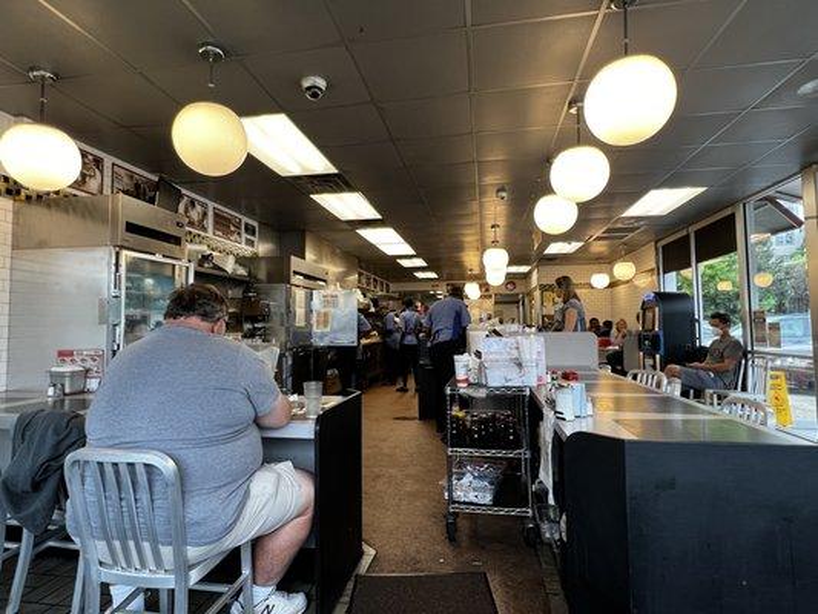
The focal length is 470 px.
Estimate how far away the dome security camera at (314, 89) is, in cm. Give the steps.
Opposite edges: (300, 86), (327, 86)
Physical size ≈ 17.2 cm
Size in pixels = 327 − 300 = 27 px
Distance = focal length × physical size ÷ size in pixels = 470 × 17.2 ÷ 27 = 299.4 cm
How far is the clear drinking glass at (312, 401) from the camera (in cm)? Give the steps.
Opposite edges: (312, 380), (312, 417)
Physical size ≈ 17.2 cm
Size in pixels = 417 − 380 = 37 px
Distance = focal length × physical size ÷ size in pixels = 470 × 17.2 ÷ 37 = 218.5 cm
